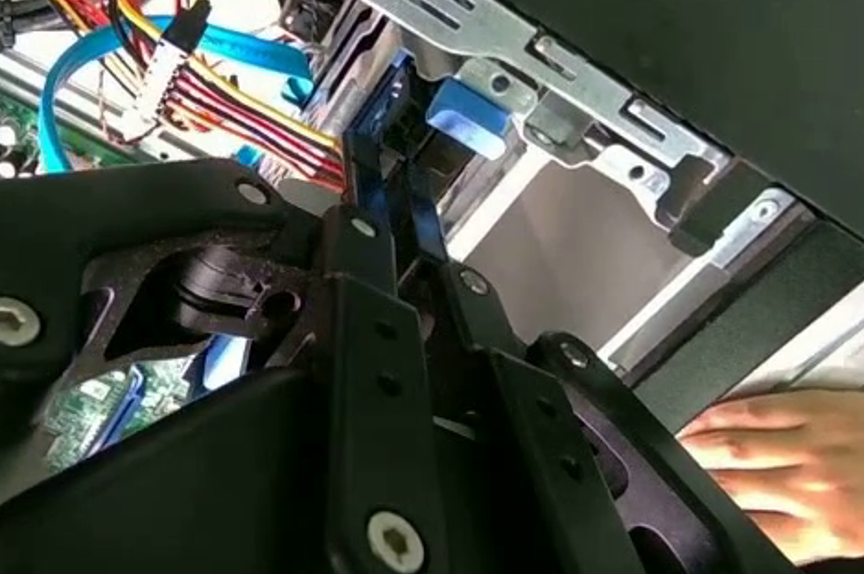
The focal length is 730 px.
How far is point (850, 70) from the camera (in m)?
0.124
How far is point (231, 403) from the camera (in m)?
0.081
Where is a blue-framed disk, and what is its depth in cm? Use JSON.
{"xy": [465, 113], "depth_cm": 14.2}
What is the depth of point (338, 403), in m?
0.078
